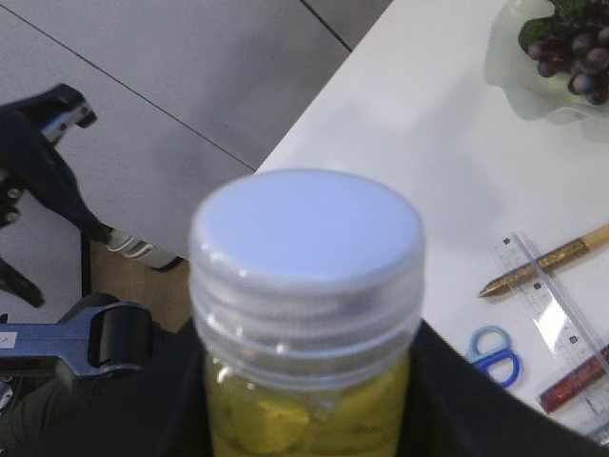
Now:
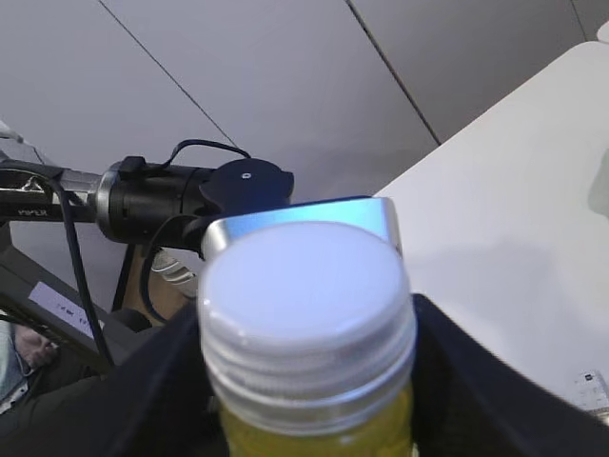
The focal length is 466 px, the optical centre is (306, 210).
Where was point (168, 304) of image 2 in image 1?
[137, 280]
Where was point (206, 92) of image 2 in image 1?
[105, 52]
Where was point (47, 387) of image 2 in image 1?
[30, 385]
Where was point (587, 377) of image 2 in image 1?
[506, 241]
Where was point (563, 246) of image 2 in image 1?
[472, 127]
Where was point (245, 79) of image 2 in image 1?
[142, 29]
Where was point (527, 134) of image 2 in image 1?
[428, 27]
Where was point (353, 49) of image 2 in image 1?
out of view
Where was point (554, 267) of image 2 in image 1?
[466, 149]
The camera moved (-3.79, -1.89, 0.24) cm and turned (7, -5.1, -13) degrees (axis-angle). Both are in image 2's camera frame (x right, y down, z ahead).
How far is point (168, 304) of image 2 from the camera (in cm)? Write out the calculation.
Same point in image 1: (137, 280)
Lens distortion: small
Without the rotation = (137, 280) rotated by (-7, 5.1, 13) degrees = (162, 301)
Shift in x = 162 - 168 = -6 px, too small to triangulate
Estimated depth ≈ 273.4 cm
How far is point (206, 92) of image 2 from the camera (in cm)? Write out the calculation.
Same point in image 1: (105, 52)
Lens distortion: small
Without the rotation = (105, 52) rotated by (-7, 5.1, 13) degrees = (190, 83)
Shift in x = 190 - 206 = -16 px
Pixels from centre = 190 - 306 = -116 px
Depth = (focal length × move right - pixels from centre × move ahead) / shift = (466 × (-3.79) - (-116) × 0.24) / (-16) = (-1766.14 - (-27.84)) / (-16) = -1738.3 / (-16) = 108.6 cm
